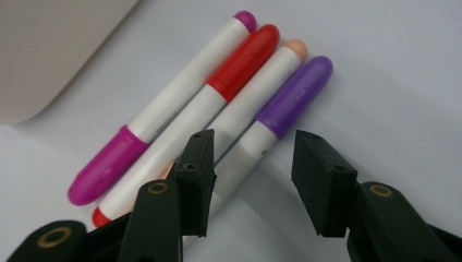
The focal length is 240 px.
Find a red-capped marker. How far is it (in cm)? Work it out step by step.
Pixel: (227, 81)
Edges: (96, 225), (275, 27)
Size in pixels = √((275 − 96)² + (225 − 27)²) = 267 px
Actual size ≈ 13.5 cm
Depth = focal length × actual size ÷ size in pixels = 240 × 13.5 ÷ 267 = 12.1 cm
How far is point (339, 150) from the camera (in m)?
0.12
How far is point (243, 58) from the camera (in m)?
0.12
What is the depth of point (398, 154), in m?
0.12
